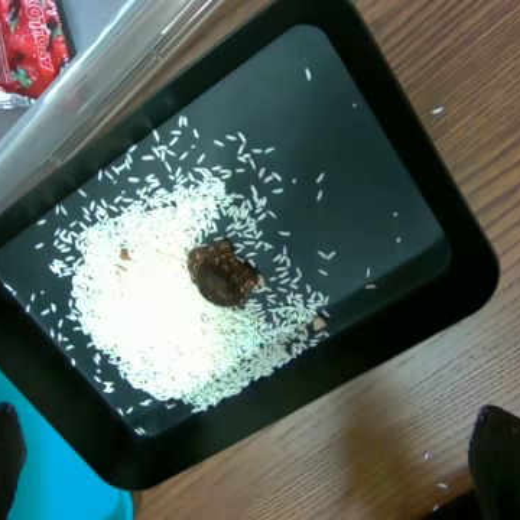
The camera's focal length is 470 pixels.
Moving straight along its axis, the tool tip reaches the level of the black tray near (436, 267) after 18 centimetres.
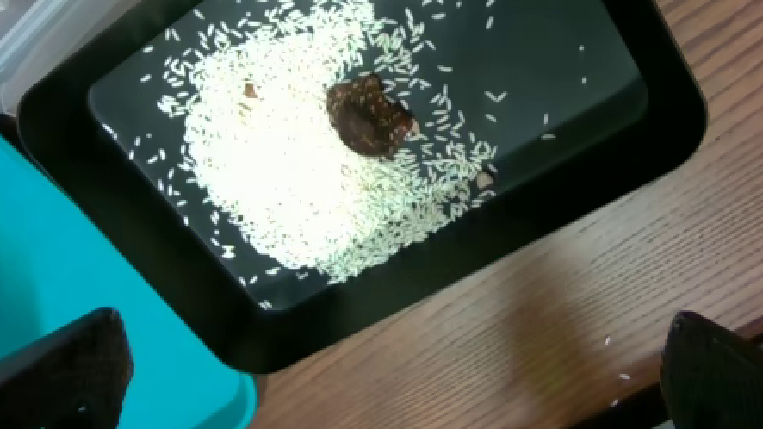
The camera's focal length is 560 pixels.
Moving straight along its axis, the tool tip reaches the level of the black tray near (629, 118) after 19 centimetres.
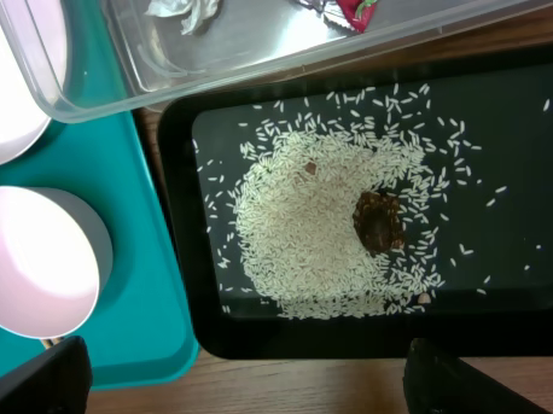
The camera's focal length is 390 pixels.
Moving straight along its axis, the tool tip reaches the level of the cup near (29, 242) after 21 centimetres.
